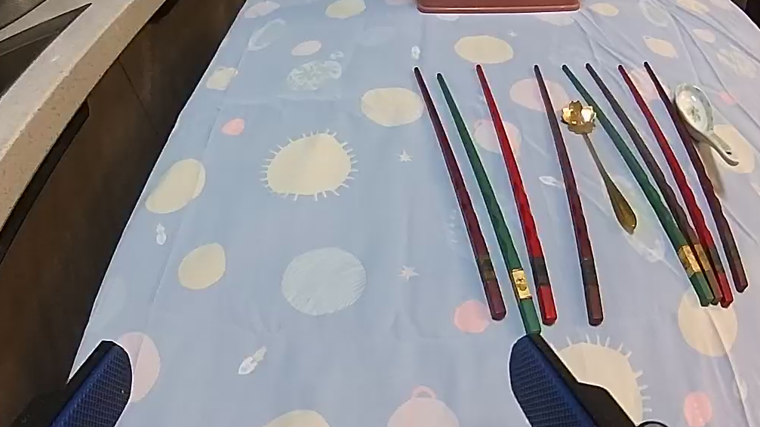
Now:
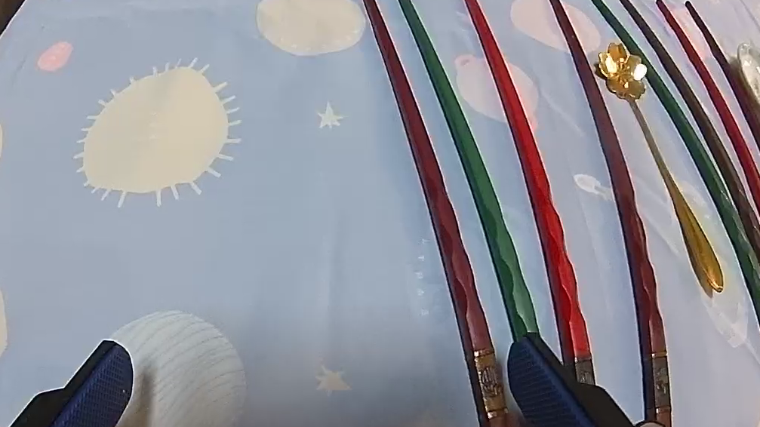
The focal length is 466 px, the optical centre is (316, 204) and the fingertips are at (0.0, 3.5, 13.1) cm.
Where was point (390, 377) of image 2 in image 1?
[437, 270]
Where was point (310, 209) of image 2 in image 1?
[396, 199]
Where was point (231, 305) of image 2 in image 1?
[356, 244]
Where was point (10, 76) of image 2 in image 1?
[203, 137]
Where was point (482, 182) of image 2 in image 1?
[485, 183]
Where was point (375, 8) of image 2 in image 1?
[428, 97]
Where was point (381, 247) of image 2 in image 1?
[432, 214]
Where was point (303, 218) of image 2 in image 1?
[392, 203]
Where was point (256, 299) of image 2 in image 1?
[369, 241]
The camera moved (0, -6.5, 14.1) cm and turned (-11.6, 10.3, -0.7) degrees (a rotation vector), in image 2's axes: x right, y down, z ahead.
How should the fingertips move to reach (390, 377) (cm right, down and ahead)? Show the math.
Same point in image 1: (437, 270)
Lens distortion: small
Without the rotation = (437, 270) rotated by (11.6, -10.3, 0.7) degrees = (350, 175)
Disparity in y = 175 − 377 = -202 px
Pixels from centre = 175 − 204 = -29 px
Depth = (focal length × move down − pixels from centre × move ahead) ÷ disparity = (466 × (-6.5) − (-29) × 14.1) ÷ (-202) = (-3029 − (-408.9)) ÷ (-202) = -2620.1 ÷ (-202) = 13.0 cm
Right of the camera ≈ 2.2 cm
Down from the camera ≈ 5.1 cm
Offset = (right, down, depth) − fingertips = (2.2, 5.1, 13.0) − (0.0, 3.5, 13.1) = (2.2, 1.6, -0.1) cm
Would the fingertips close on that exact spot? maybe
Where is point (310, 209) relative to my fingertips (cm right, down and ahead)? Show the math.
Same point in image 1: (396, 199)
Lens distortion: small
Without the rotation = (396, 199) rotated by (11.6, -10.3, 0.7) degrees = (313, 104)
Disparity in y = 104 − 209 = -105 px
Pixels from centre = 104 − 204 = -100 px
Depth = (focal length × move down − pixels from centre × move ahead) ÷ disparity = (466 × (-6.5) − (-100) × 14.1) ÷ (-105) = (-3029 − (-1410)) ÷ (-105) = -1619 ÷ (-105) = 15.4 cm
Right of the camera = (x − centre x) × depth ÷ focal length = (310 − 316) × 15.4 ÷ 466 = -0.2 cm
Down from the camera = (y − centre y) × depth ÷ focal length = (209 − 204) × 15.4 ÷ 466 = 0.2 cm
Offset = (right, down, depth) − fingertips = (-0.2, 0.2, 15.4) − (0.0, 3.5, 13.1) = (-0.2, -3.3, 2.3) cm
Would the fingertips close on that exact spot? no
